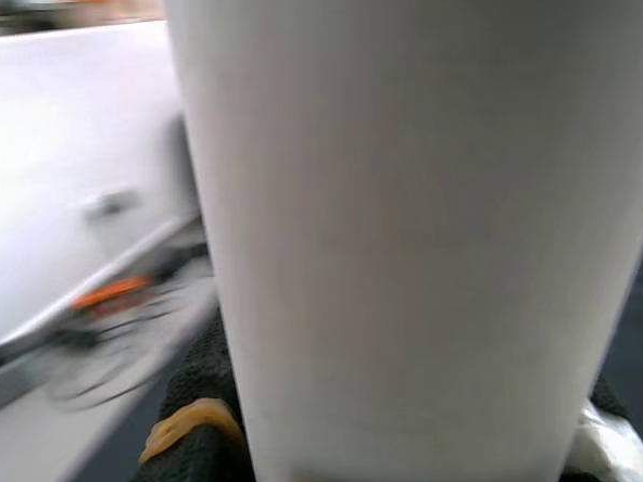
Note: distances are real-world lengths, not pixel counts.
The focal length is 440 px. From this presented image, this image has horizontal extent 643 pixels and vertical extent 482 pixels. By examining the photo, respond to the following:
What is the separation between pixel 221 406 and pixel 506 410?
0.128 ft

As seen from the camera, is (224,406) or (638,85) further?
(224,406)

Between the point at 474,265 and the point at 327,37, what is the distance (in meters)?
0.027

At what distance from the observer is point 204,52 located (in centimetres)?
4.6

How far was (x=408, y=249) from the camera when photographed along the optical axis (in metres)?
0.046

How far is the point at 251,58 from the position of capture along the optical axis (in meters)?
0.043

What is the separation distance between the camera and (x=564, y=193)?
0.044 metres

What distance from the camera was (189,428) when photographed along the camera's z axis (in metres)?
0.061

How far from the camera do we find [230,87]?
0.046 meters

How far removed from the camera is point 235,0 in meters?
0.042

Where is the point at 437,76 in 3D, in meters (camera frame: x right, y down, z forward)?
(0.011, -0.015, 0.040)

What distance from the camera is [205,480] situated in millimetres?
58

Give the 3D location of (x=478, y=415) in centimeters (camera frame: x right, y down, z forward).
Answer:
(2.0, 2.3, 5.7)

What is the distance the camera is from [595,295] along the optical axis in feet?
0.171

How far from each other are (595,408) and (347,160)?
5.3 centimetres

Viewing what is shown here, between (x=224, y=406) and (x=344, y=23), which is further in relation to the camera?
(x=224, y=406)

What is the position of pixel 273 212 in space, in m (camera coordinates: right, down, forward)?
(-0.005, -0.003, 0.049)

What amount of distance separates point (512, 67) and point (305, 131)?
0.79 inches

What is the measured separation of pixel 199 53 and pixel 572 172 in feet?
0.133
